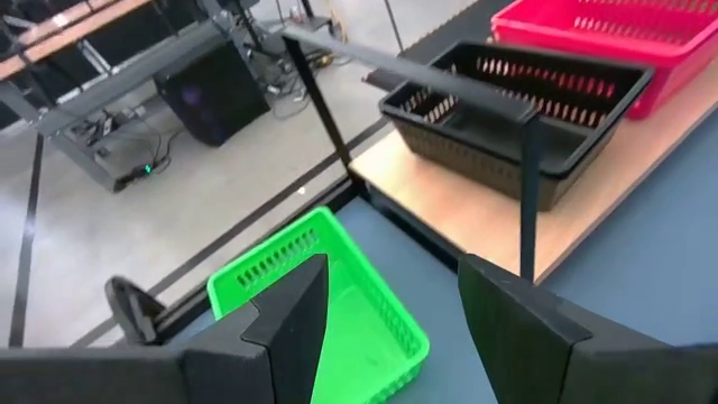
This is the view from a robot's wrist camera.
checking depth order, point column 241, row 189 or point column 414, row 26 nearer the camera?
point column 241, row 189

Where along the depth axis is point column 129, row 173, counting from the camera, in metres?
2.5 m

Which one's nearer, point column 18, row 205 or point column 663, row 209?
point column 663, row 209

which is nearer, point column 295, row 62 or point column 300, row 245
point column 295, row 62

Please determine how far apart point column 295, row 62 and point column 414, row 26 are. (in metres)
2.7 m

